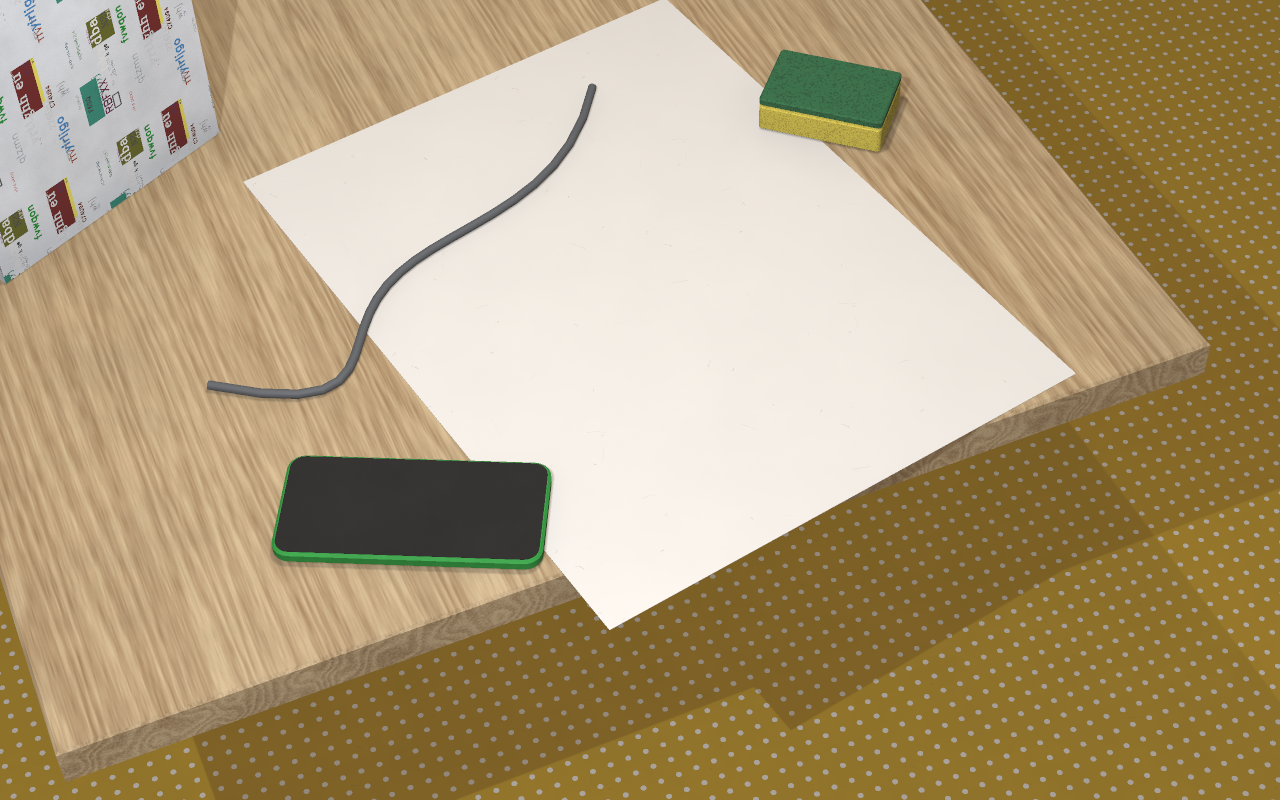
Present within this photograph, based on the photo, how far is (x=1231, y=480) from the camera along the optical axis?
221.1 cm

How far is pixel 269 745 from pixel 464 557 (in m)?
0.786

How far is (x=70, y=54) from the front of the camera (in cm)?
142.6

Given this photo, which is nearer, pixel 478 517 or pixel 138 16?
pixel 478 517

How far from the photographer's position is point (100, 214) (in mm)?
1518

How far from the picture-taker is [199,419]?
55.04 inches

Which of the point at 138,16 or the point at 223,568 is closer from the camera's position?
the point at 223,568

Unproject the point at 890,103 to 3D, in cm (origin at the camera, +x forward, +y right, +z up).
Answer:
(154.1, 16.9, 20.0)

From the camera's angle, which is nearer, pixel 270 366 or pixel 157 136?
pixel 270 366

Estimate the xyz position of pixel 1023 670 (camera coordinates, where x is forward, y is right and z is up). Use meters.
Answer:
(2.068, 0.348, -0.245)

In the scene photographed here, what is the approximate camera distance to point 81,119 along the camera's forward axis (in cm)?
146.1

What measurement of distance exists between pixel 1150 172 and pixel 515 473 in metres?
1.350

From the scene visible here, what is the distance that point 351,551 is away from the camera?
1.316 m

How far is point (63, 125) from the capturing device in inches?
57.13

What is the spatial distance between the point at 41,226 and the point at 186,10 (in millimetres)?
170

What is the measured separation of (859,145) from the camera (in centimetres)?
154.5

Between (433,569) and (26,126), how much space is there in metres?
0.393

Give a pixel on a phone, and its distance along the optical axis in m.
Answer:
[413, 512], 1.334 m
